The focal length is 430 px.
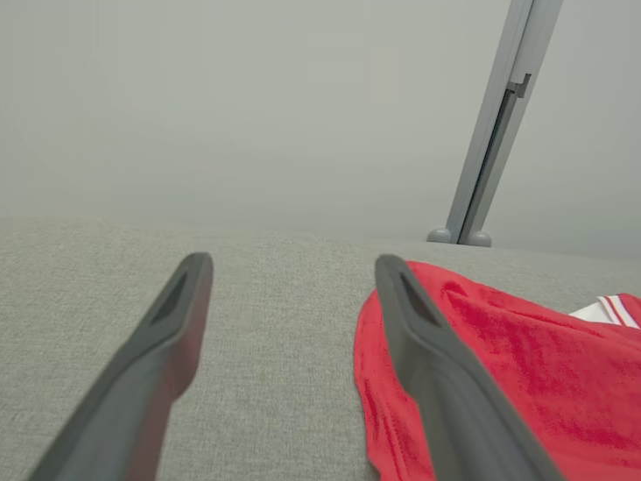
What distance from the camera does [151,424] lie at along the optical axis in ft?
0.219

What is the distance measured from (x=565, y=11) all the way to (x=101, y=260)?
0.660 meters

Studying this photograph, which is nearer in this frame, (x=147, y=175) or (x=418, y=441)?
(x=418, y=441)

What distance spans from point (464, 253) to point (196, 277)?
38.0cm

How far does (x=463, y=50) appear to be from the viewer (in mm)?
610

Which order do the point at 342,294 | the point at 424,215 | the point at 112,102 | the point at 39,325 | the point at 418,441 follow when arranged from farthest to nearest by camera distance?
the point at 424,215 → the point at 112,102 → the point at 342,294 → the point at 39,325 → the point at 418,441

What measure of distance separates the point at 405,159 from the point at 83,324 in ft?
1.761

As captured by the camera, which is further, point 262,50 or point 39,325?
point 262,50

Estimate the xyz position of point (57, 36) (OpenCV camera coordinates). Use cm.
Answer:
(-38.4, -29.9, 60.0)

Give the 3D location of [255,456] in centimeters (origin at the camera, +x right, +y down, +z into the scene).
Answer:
(-3.2, 10.6, 20.9)

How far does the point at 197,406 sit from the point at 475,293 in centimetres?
20.2

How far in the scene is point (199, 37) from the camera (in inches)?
23.68

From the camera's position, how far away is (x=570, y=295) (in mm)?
368

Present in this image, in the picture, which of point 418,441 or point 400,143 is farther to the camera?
point 400,143

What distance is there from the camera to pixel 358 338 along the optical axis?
288 millimetres

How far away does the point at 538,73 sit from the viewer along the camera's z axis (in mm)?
625

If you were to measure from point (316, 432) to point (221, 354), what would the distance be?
78mm

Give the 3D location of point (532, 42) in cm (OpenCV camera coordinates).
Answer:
(30.0, -28.1, 60.6)

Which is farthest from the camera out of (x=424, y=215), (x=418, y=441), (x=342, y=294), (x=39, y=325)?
(x=424, y=215)

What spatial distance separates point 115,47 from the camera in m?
0.608

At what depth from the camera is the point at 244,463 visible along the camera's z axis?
0.205 m

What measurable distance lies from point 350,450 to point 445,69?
0.564 m

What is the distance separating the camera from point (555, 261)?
0.431 meters
